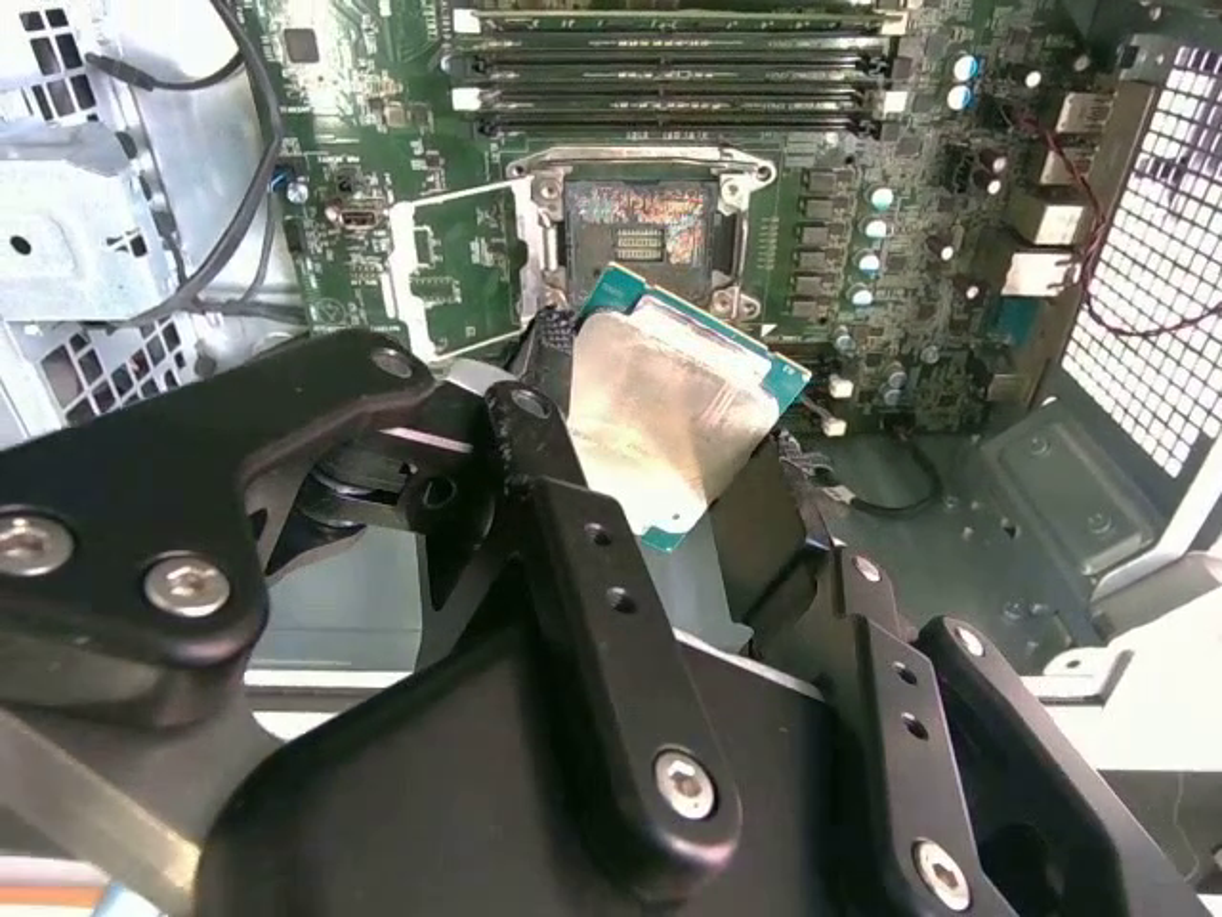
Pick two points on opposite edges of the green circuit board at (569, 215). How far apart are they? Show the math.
Physical size ~ 28.4 cm
Endpoints: (287, 215), (1005, 215)
Apparent size = 1005 - 287 = 718 px
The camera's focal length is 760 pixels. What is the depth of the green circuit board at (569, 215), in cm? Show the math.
Distance from the camera = focal length * physical size / apparent size = 760 * 28.4 / 718 = 30.1 cm
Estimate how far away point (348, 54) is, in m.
0.268
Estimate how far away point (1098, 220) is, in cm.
26.4
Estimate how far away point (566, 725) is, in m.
0.068
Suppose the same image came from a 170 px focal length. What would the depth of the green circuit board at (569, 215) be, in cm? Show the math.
Distance from the camera = focal length * physical size / apparent size = 170 * 28.4 / 718 = 6.7 cm
